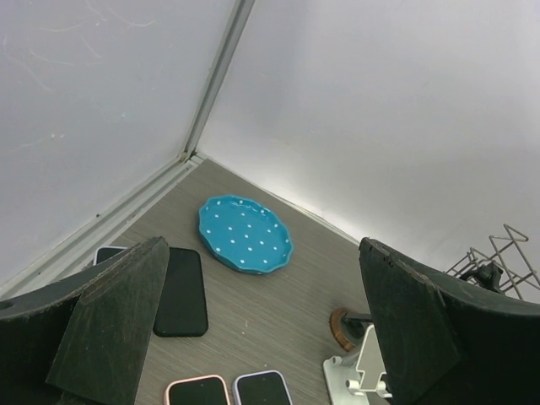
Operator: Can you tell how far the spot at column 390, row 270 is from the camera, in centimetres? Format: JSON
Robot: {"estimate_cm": 11}
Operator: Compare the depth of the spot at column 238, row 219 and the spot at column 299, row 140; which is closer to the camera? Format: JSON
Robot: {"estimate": "spot at column 238, row 219"}
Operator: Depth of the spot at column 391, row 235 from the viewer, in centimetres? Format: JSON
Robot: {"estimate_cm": 83}
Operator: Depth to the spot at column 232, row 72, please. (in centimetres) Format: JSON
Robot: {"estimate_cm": 74}
